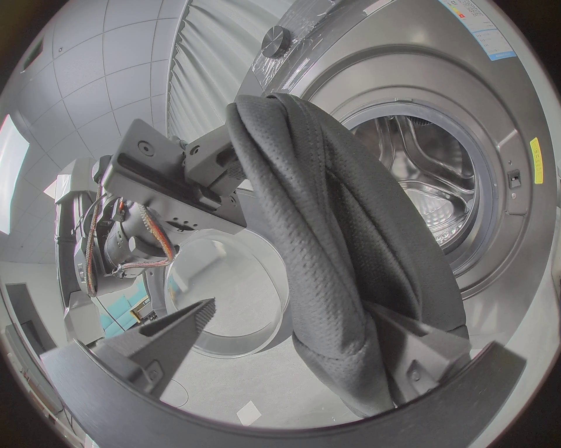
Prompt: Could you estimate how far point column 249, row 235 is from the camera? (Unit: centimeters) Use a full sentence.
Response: The camera is separated from point column 249, row 235 by 32.3 cm.

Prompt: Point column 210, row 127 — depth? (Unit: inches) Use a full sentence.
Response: Point column 210, row 127 is at a depth of 49.5 in.

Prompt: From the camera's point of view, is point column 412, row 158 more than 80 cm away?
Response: no

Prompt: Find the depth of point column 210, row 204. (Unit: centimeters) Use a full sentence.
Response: The range from the camera to point column 210, row 204 is 9.0 cm.

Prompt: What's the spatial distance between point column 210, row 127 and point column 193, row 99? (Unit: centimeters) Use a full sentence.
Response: Measured point to point, point column 210, row 127 and point column 193, row 99 are 47.1 cm apart.

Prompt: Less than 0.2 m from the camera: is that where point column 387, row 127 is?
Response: no

